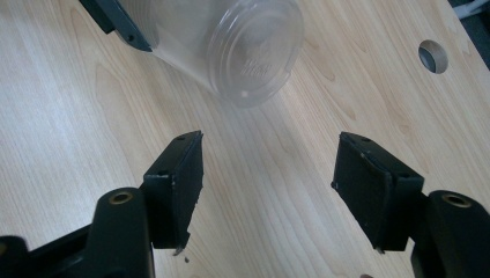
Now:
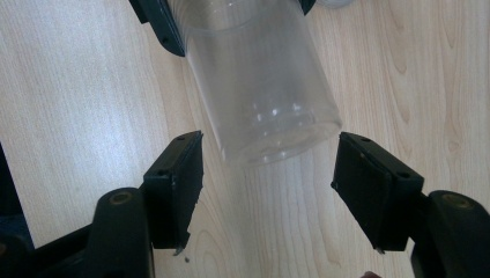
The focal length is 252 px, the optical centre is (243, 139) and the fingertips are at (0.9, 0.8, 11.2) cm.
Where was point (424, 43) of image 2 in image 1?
[341, 53]
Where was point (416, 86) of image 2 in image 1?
[349, 87]
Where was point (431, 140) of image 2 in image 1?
[383, 129]
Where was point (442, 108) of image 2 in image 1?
[379, 99]
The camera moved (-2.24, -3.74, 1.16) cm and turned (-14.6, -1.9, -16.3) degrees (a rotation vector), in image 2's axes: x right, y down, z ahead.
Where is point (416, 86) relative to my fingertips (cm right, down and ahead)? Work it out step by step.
Match in image 1: (349, 87)
Lens distortion: small
Corrected for the turn = (349, 87) rotated by (14.6, 1.9, 16.3) degrees = (388, 52)
Shift in y = 52 - 86 = -34 px
Pixels from centre = 52 - 139 = -87 px
Depth = (focal length * move down - pixels from centre * move ahead) / shift = (252 * (-3.74) - (-87) * 1.16) / (-34) = (-942.48 - (-100.92)) / (-34) = -841.56 / (-34) = 24.8 cm
Right of the camera ≈ 17.2 cm
Down from the camera ≈ -5.3 cm
Offset = (right, down, depth) - fingertips = (17.2, -5.3, 24.8) - (0.9, 0.8, 11.2) = (16.3, -6.1, 13.6) cm
Would closing now pinch that exact spot? no
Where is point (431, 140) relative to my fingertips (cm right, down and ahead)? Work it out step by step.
Match in image 1: (383, 129)
Lens distortion: small
Corrected for the turn = (383, 129) rotated by (14.6, 1.9, 16.3) degrees = (404, 106)
Shift in y = 106 - 140 = -34 px
Pixels from centre = 106 - 139 = -33 px
Depth = (focal length * move down - pixels from centre * move ahead) / shift = (252 * (-3.74) - (-33) * 1.16) / (-34) = (-942.48 - (-38.28)) / (-34) = -904.2 / (-34) = 26.6 cm
Right of the camera ≈ 20.1 cm
Down from the camera ≈ 0.1 cm
Offset = (right, down, depth) - fingertips = (20.1, 0.1, 26.6) - (0.9, 0.8, 11.2) = (19.2, -0.7, 15.4) cm
Would closing now pinch that exact spot? no
